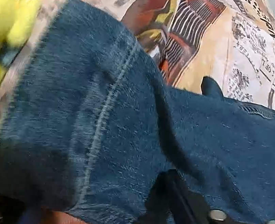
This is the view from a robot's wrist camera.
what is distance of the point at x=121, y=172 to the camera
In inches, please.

That's 4.0 inches.

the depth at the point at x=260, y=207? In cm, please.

Close to 14.5 centimeters.

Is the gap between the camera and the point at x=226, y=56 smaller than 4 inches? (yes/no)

no

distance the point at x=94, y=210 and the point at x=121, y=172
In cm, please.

My estimate is 2.3 centimeters.

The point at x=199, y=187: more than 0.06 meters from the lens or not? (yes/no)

yes

